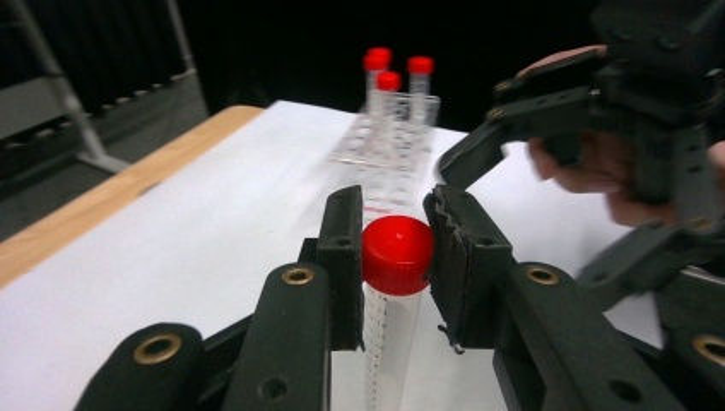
nearer item, pixel column 185, row 88 vs the tube at pixel column 389, row 334 - the tube at pixel column 389, row 334
pixel column 156, row 172 distance from lens - 48.9 cm
pixel column 412, row 269 depth estimate - 8.9 cm
